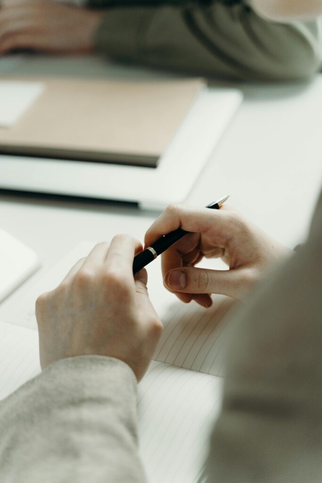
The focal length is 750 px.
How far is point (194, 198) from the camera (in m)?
0.84
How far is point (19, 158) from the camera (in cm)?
89.9
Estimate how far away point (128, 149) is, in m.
0.86
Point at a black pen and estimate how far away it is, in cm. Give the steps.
Location: (166, 242)
Edge pixels: (133, 267), (228, 195)
Apparent size = sqrt((228 - 133)^2 + (267 - 195)^2) = 119 px
Real size: about 11.0 cm
Distance = focal length * real size / apparent size = 750 * 11.0 / 119 = 69.3 cm
